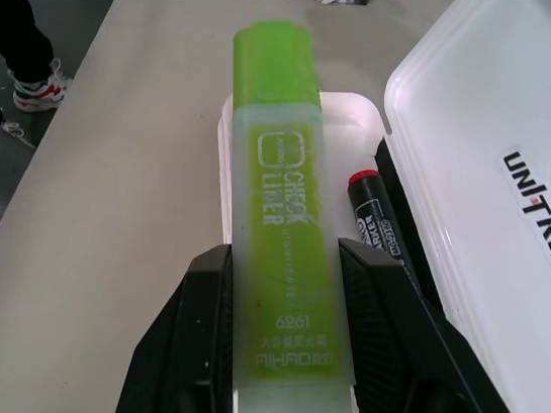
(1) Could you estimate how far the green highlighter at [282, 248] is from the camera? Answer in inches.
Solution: 3.5 in
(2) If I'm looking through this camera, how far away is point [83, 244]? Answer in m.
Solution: 0.171 m
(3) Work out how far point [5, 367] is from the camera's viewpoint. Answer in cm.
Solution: 13.8 cm
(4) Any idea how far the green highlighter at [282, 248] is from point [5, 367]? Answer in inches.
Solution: 4.8 in
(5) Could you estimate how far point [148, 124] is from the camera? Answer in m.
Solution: 0.215 m
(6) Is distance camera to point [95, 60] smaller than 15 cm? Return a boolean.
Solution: false
